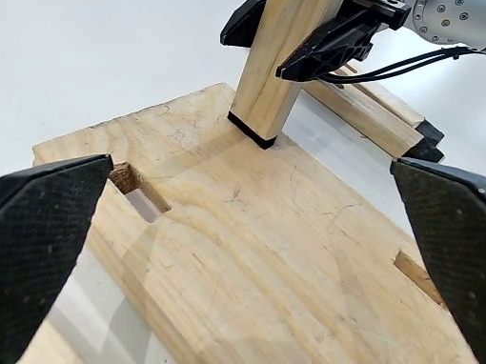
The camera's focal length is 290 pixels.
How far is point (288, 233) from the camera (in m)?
0.158
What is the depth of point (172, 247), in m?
0.132
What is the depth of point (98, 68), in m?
0.229
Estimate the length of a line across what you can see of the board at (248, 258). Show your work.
True size: about 14.0 cm
Opposite edges: (153, 331), (346, 185)
Size in the image = sqrt((346 - 153)^2 + (331 - 185)^2) = 242 px
